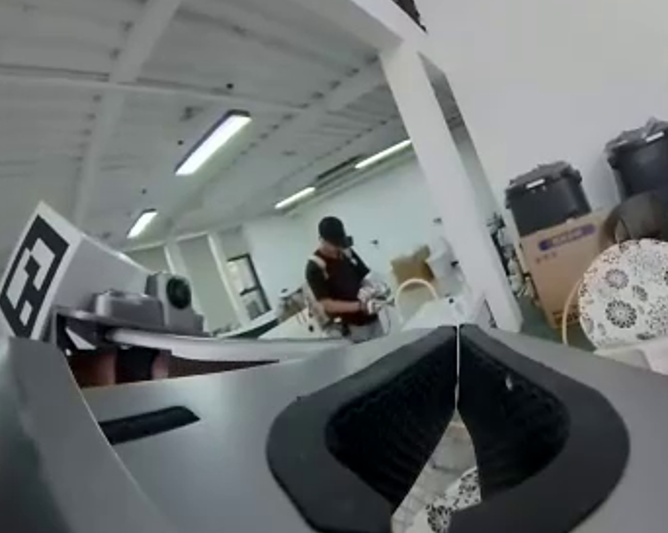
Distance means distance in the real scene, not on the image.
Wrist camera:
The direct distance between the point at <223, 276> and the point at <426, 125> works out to 542 cm.
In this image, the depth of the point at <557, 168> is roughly 152 cm.
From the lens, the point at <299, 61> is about 212 cm away.
